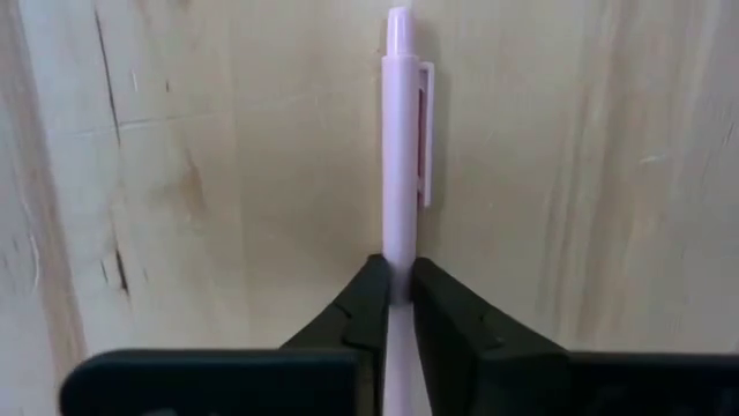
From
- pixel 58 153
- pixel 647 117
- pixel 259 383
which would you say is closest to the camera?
pixel 259 383

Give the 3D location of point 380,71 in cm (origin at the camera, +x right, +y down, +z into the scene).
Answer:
(0.2, -3.3, 8.9)

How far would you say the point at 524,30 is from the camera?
9.2 centimetres

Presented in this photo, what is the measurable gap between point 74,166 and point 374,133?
0.226 feet

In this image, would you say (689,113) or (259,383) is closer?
(259,383)

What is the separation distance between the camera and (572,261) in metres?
0.110

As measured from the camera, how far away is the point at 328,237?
96 mm

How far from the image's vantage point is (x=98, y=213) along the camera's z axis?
0.283ft

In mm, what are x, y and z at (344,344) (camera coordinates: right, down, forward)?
(-4, 21, 60)

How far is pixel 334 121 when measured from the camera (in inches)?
3.55

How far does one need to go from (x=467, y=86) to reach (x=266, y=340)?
85 mm

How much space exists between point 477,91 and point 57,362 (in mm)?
126

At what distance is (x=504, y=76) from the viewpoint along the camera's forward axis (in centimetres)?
9.4

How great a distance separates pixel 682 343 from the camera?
127mm

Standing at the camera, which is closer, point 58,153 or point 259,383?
point 259,383

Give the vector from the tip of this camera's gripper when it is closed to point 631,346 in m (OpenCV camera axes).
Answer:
(0.077, 0.026, 0.015)

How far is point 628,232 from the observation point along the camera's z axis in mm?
111

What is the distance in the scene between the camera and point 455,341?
6.7 centimetres

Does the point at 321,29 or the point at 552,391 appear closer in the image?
the point at 552,391

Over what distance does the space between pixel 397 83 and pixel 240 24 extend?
0.037 metres

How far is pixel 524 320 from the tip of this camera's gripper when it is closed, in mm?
40

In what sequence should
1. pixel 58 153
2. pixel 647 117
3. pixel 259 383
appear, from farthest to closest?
pixel 647 117 > pixel 58 153 > pixel 259 383

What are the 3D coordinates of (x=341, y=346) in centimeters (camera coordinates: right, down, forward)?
(-0.5, 2.1, 6.0)

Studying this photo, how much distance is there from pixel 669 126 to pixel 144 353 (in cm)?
13.3

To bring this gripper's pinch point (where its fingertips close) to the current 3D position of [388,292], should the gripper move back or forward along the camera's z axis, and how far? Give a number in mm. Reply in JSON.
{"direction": "back", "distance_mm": 21}

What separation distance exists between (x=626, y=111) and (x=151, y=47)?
0.120 m

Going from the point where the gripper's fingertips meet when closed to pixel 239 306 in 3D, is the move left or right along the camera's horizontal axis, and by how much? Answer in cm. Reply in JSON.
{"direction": "left", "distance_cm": 4.5}
